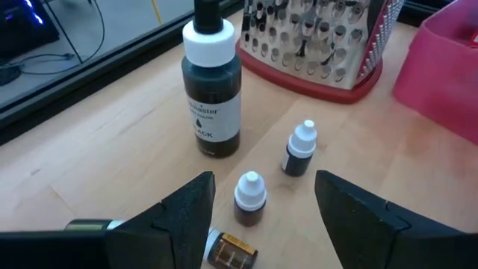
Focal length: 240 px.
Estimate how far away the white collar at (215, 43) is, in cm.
12.0
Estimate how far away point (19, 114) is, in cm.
19.2
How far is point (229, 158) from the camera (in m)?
0.186
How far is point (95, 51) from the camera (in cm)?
176.6
